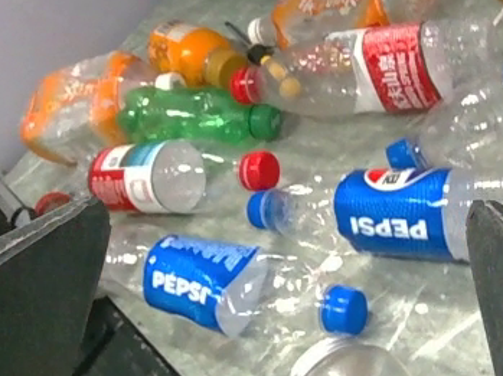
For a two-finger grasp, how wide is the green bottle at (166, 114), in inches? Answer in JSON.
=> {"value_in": 1.9}
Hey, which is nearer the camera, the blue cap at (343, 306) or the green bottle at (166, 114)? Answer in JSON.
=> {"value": "blue cap"}
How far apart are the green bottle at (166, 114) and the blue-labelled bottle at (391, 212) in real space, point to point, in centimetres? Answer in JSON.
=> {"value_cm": 27.6}
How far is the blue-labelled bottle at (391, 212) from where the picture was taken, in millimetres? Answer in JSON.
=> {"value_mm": 381}
